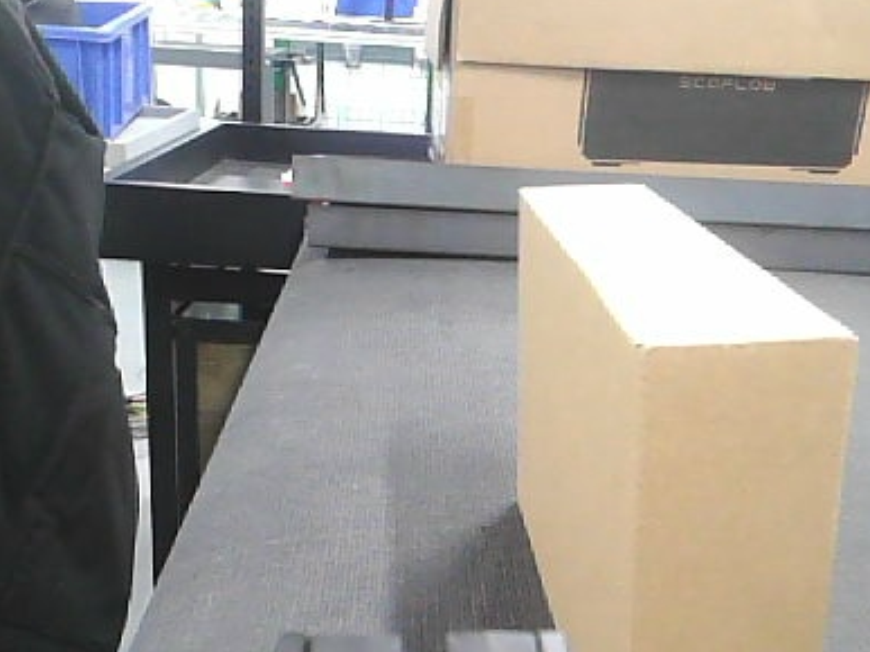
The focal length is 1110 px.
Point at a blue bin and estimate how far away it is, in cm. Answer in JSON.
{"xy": [104, 55], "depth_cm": 171.2}
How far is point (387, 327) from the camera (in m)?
0.809
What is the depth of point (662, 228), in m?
0.410
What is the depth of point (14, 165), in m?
0.863
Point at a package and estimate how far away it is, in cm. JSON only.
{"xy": [639, 34], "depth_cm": 96.8}
